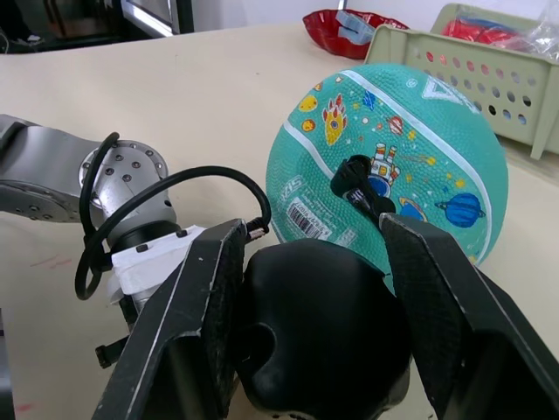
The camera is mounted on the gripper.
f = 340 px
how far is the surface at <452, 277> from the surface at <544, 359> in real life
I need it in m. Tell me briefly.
My estimate is 0.018 m.

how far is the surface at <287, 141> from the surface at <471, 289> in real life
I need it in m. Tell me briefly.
My estimate is 0.205 m.

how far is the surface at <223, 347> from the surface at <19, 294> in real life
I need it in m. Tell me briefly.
My estimate is 0.283 m.

